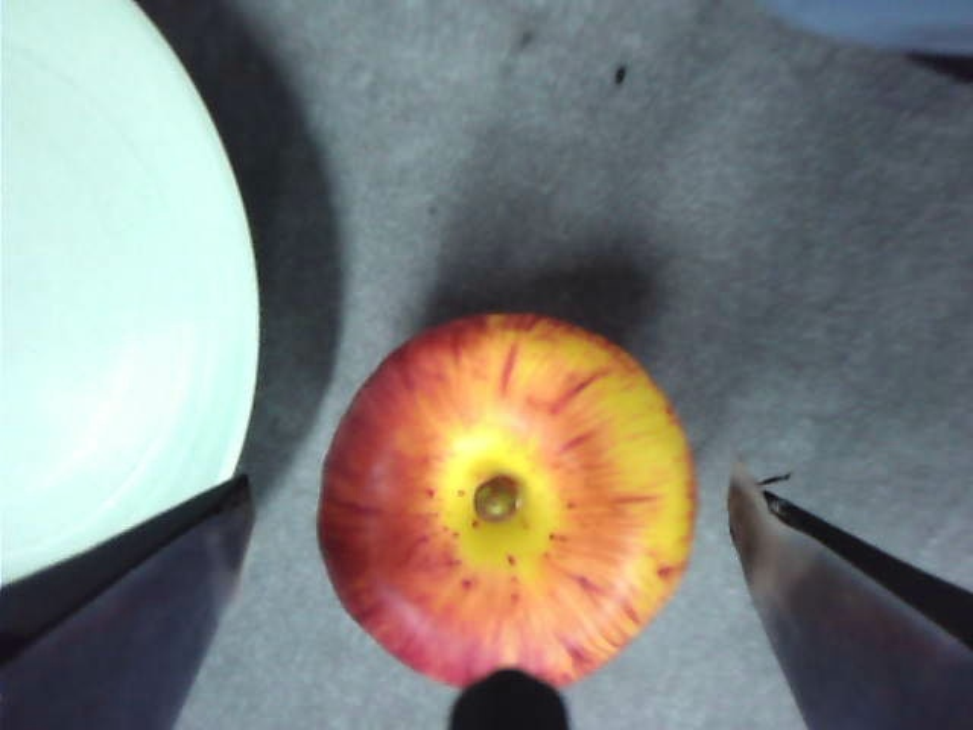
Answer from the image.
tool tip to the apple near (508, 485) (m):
0.017
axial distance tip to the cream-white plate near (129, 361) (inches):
2.0
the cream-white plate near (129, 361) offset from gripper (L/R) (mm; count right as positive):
-95
